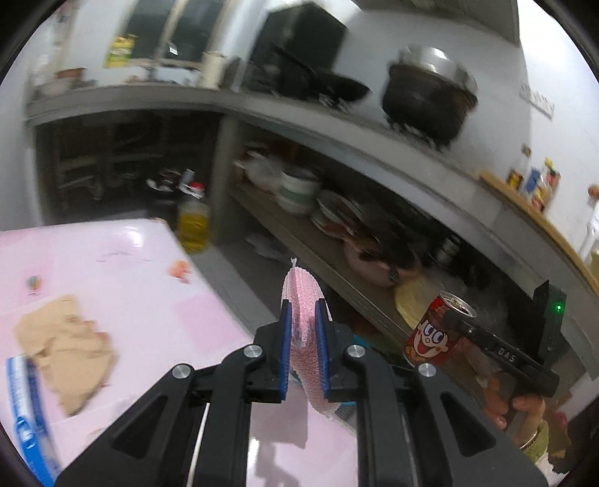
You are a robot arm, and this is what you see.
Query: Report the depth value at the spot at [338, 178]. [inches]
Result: 43.9 in.
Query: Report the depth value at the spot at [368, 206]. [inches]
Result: 31.8 in.
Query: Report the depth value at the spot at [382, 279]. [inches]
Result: 24.6 in.
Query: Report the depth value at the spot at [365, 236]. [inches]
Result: 24.9 in.
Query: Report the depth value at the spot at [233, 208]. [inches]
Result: 42.3 in.
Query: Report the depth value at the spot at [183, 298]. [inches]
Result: 12.0 in.
